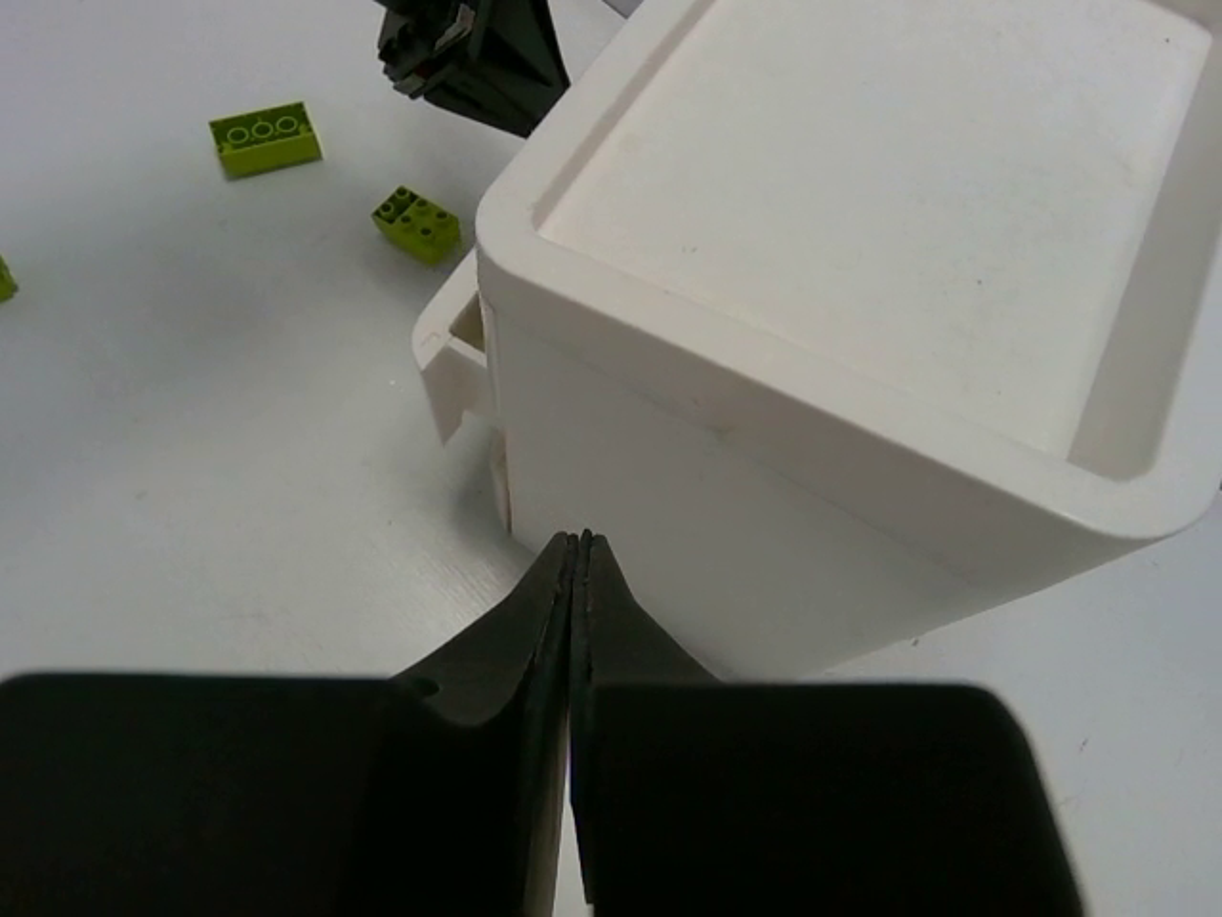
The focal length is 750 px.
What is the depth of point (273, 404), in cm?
44.7
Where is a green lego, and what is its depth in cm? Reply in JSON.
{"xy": [273, 138], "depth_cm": 50.8}
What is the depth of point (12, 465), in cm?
41.8
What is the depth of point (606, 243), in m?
0.218
